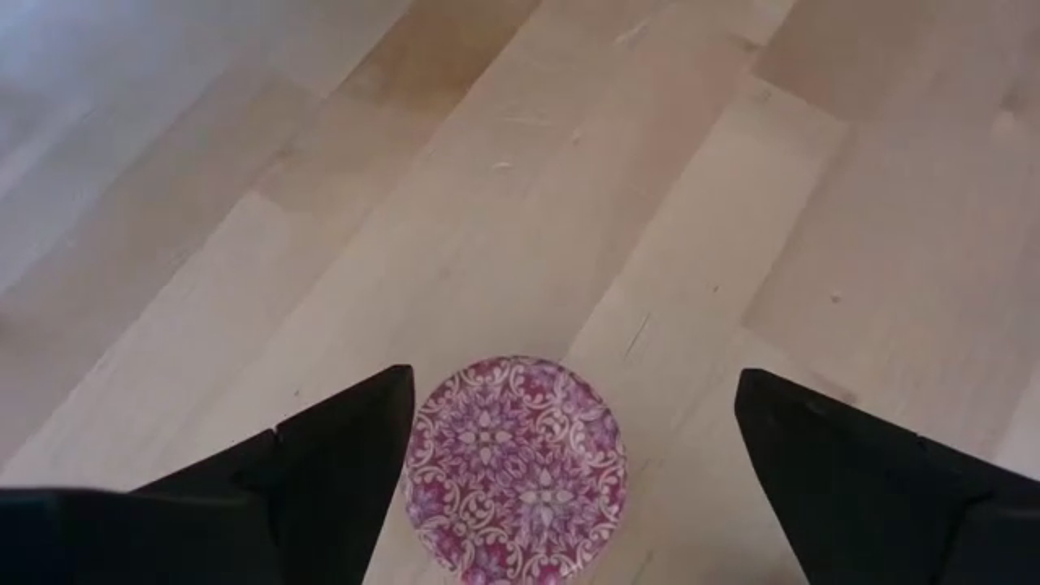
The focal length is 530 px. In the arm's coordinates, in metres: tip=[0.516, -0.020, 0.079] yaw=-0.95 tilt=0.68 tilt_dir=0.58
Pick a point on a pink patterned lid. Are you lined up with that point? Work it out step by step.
Pink patterned lid: pixel (512, 472)
Where the gripper would land if lowered vertically: (557, 413)
Offset right in the image ≈ -0.012 m
Offset up in the image ≈ -0.016 m
Image right, in the arm's axes = (cos(yaw), sin(yaw)) = (cos(-0.95), sin(-0.95)) = (0.582, -0.813)
Image up, in the arm's axes = (-sin(yaw), cos(yaw)) = (0.813, 0.582)
Move = offset right × image right + offset up × image up = -0.012 × (0.582, -0.813) + (-0.016) × (0.813, 0.582) = (-0.020, 0.000) m
Target = tip + move = (0.516, -0.020) + (-0.020, 0.000) = (0.496, -0.020) m
Distance to move = √((-0.020)² + 0.000²) = 0.02000 m
Lined up (within 0.02 m)? 0.02000 ≥ 0.02, so no
